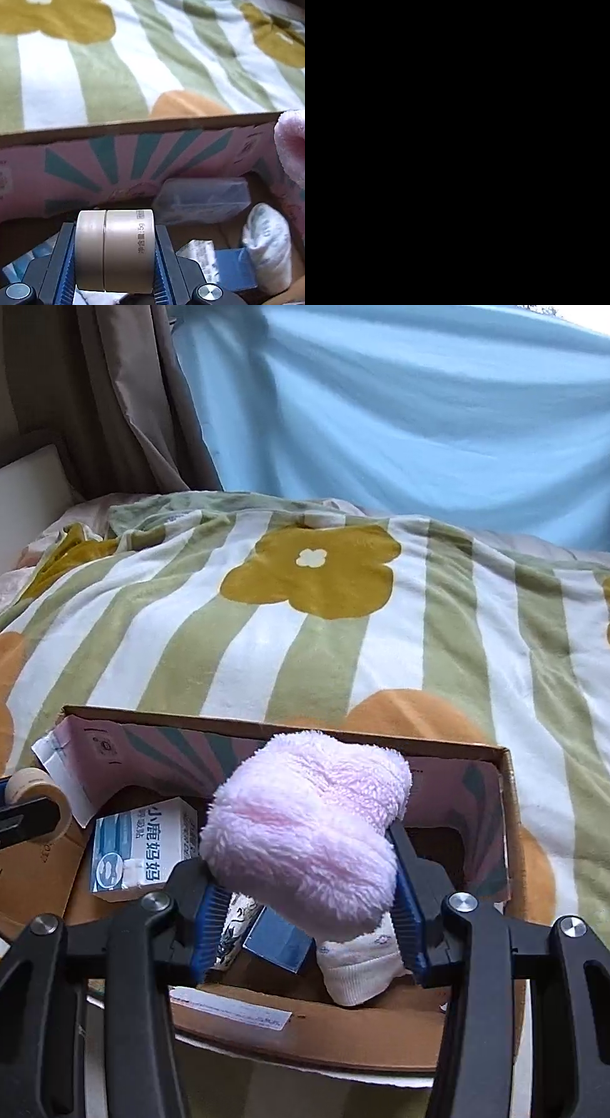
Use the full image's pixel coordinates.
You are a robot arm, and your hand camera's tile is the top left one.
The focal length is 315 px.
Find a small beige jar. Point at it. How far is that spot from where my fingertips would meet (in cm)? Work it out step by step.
Where the fingertips would meet: at (114, 236), depth ≈ 13.1 cm
Small beige jar: at (115, 256), depth ≈ 10.3 cm
Ahead = object depth - fingertip depth = 10.3 - 13.1 = -2.8 cm
Right of the fingertips ≈ 0.0 cm
Down from the fingertips ≈ 0.0 cm
Total distance = √(ahead² + right² + down²) = √((-2.8)² + 0.0² + 0.0²) = 2.8 cm
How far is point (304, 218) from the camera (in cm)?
27.9
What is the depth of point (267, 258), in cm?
23.1
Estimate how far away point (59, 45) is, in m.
0.397
